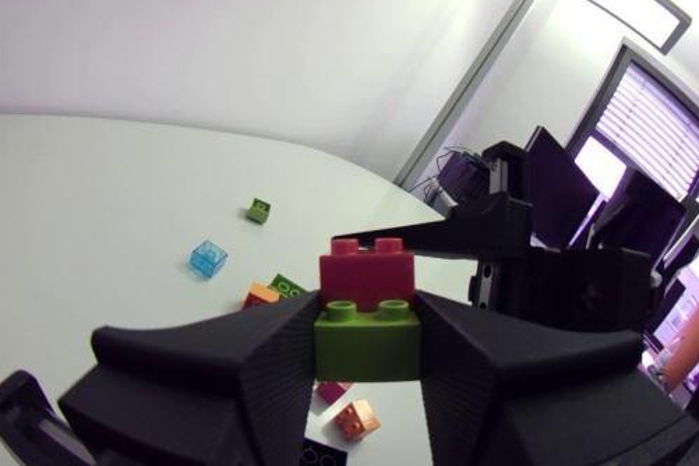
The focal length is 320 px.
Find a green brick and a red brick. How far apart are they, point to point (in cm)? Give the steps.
Green brick: pixel (367, 343), depth ≈ 9.2 cm
Red brick: pixel (369, 272), depth ≈ 10.7 cm
Gap across the image ≈ 2.0 cm
Depth gap = 10.7 − 9.2 = 1.5 cm
Straight-line distance = √(gap across the image² + depth gap²) = √(2.0² + 1.5²) = 2.5 cm
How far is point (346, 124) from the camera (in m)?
1.07
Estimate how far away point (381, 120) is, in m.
1.20
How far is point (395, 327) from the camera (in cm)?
9.2
